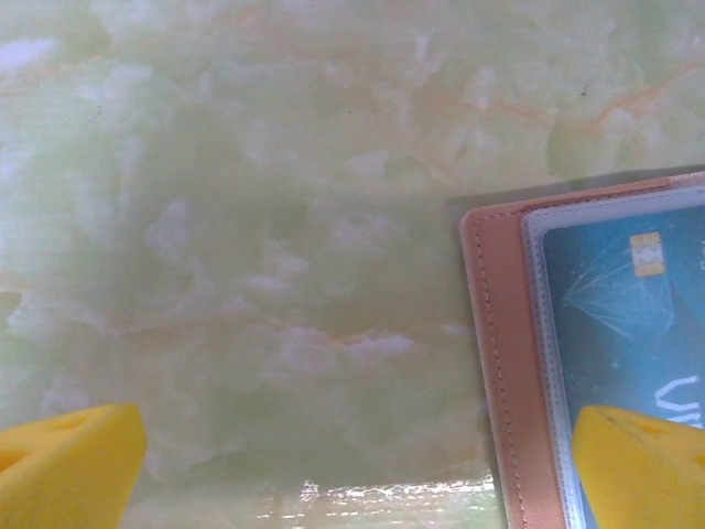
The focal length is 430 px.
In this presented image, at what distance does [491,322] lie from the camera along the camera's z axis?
0.115m

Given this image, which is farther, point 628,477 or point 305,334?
point 305,334

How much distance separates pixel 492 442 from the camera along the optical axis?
0.118m

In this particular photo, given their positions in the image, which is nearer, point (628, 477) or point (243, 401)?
point (628, 477)

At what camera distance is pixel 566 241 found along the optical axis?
0.363ft

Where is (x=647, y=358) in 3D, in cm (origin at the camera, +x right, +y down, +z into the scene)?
(7.7, 2.5, 11.2)

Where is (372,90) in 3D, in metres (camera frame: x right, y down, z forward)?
(0.006, -0.047, 0.118)

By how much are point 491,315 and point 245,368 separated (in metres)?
0.067

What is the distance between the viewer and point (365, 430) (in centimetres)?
11.6

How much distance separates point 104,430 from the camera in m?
0.079

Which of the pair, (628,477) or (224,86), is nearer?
(628,477)

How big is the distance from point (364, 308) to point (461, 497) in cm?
5.8

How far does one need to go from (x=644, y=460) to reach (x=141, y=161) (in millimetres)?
127

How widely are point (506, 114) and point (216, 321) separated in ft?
0.319

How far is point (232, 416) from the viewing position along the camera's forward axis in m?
0.114

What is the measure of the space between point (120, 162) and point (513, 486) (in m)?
0.136

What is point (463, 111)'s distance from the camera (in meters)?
0.119

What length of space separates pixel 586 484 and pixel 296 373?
0.233ft

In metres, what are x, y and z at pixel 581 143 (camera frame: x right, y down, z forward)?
(0.065, -0.034, 0.121)

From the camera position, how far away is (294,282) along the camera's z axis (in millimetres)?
116

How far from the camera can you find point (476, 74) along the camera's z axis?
12.0cm
